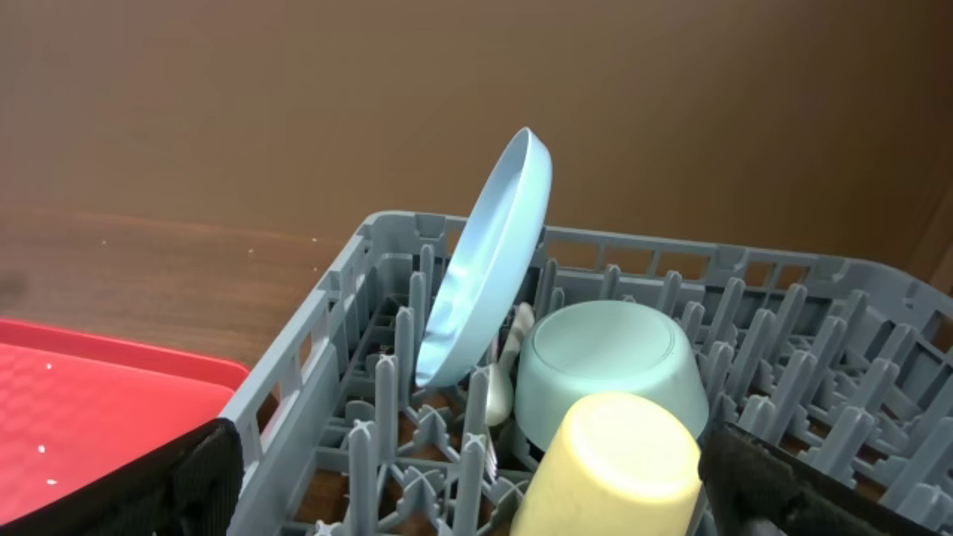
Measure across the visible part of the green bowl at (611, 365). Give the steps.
Physical size ≈ 10.1 cm
Edges: (517, 381), (695, 363)
Size in pixels = √((695 - 517)² + (381 - 363)²) = 179 px
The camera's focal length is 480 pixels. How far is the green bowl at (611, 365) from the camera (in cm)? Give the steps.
Depth = focal length × physical size / size in pixels = 480 × 10.1 / 179 = 27.1 cm
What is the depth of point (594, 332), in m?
0.29
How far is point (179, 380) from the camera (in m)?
0.36
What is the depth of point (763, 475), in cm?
7.5
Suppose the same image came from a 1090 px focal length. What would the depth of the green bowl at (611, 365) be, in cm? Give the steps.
Depth = focal length × physical size / size in pixels = 1090 × 10.1 / 179 = 61.5 cm
